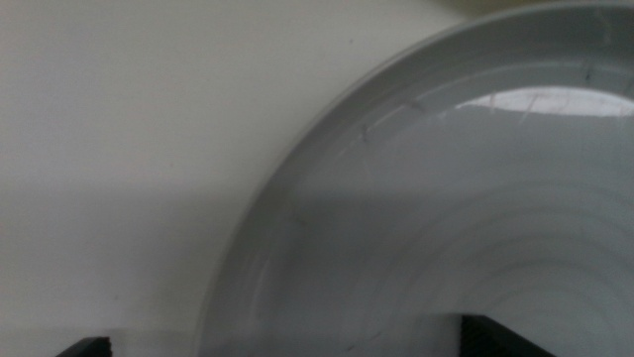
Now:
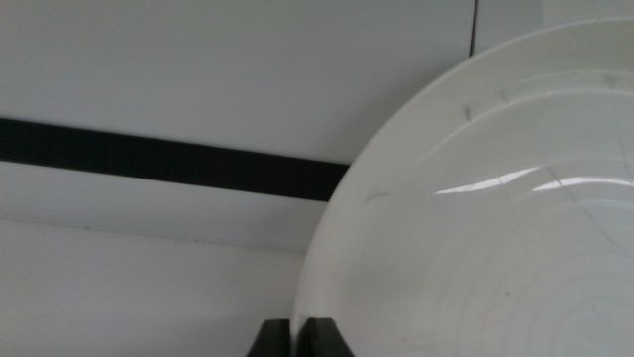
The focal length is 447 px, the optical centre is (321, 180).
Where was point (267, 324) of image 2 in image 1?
on the gripper
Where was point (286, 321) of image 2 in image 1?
on the gripper
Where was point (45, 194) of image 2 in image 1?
out of view
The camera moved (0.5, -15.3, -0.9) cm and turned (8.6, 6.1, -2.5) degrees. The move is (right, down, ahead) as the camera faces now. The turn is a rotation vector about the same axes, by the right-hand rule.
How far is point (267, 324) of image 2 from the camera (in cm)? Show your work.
In image 1: it moves with the camera, so can't triangulate
Depth ≈ 9.5 cm
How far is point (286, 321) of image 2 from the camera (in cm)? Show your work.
In image 1: it moves with the camera, so can't triangulate
Depth ≈ 9.8 cm
